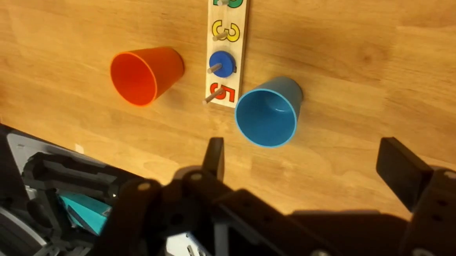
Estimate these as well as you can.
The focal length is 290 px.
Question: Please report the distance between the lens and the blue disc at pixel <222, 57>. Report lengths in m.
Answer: 0.396

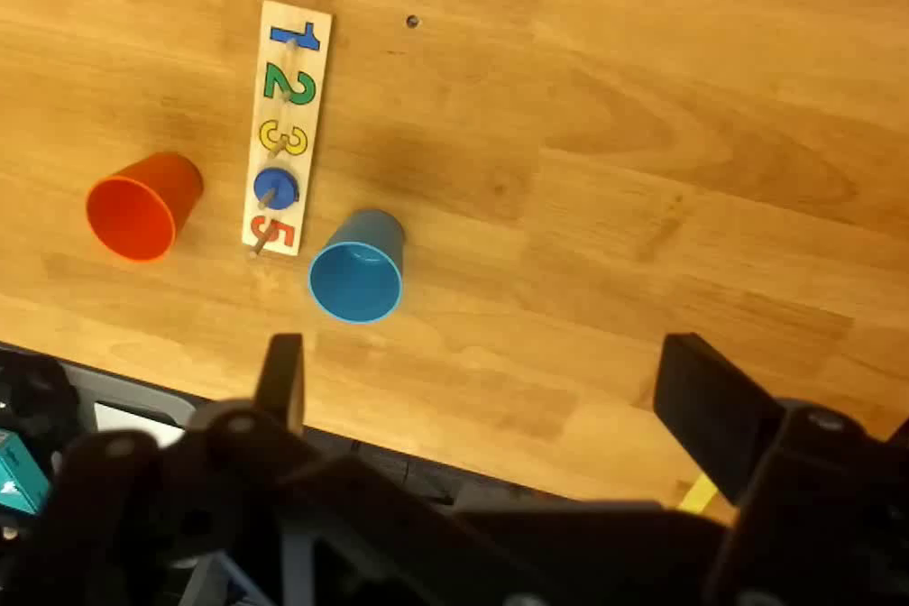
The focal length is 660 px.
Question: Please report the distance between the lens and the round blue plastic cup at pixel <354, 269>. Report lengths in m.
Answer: 0.602

